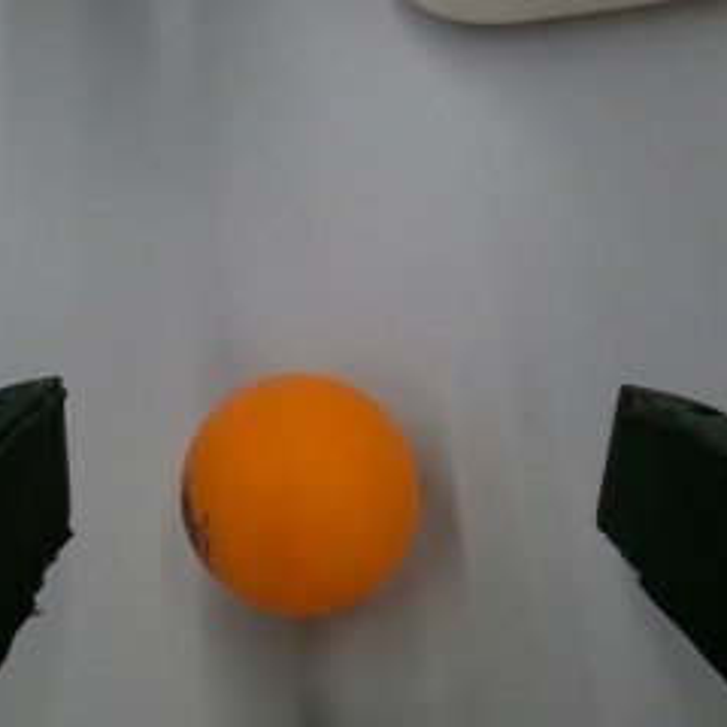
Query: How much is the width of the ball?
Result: roughly 3.8 cm
